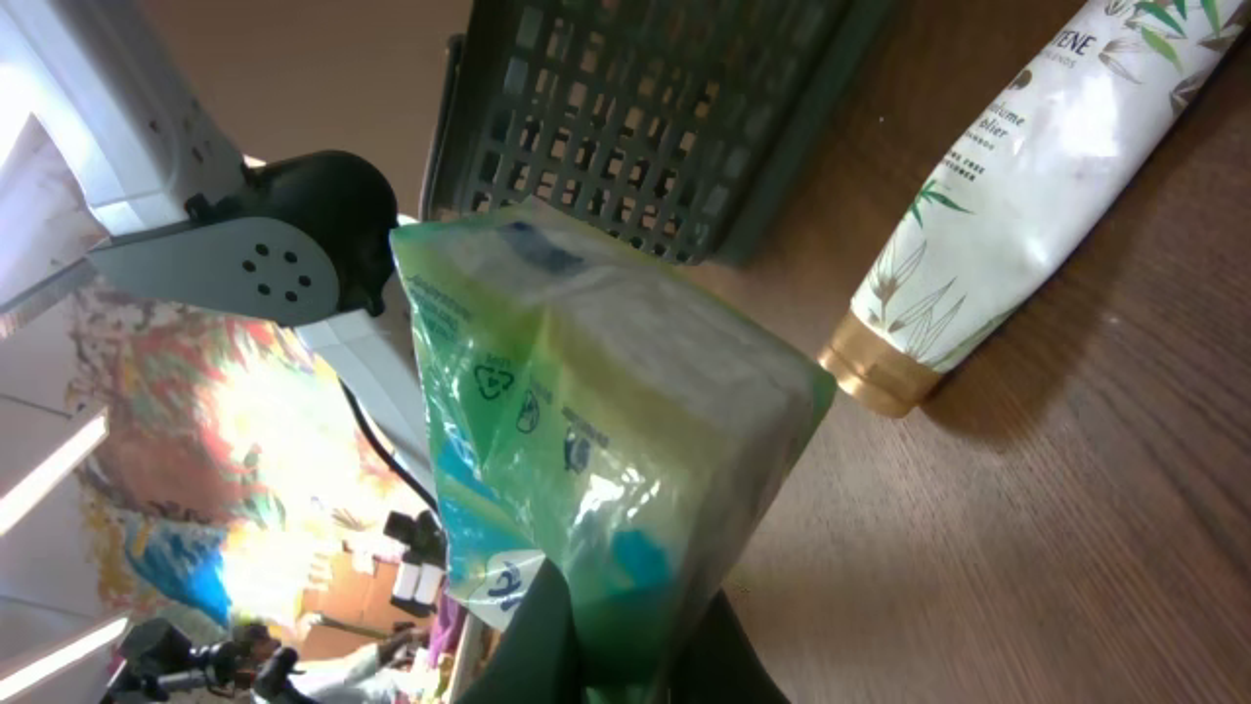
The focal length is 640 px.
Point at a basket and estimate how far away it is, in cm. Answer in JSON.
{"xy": [636, 108], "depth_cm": 48.6}
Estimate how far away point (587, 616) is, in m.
0.07
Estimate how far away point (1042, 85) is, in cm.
22.1
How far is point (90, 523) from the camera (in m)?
3.54
